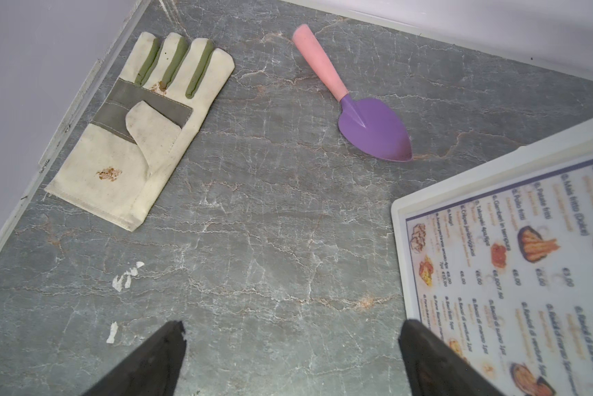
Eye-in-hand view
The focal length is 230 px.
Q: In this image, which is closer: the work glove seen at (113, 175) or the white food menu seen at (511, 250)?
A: the white food menu
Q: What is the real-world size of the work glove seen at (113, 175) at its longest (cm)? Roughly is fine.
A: 25 cm
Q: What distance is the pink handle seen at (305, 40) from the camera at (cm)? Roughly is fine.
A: 30 cm
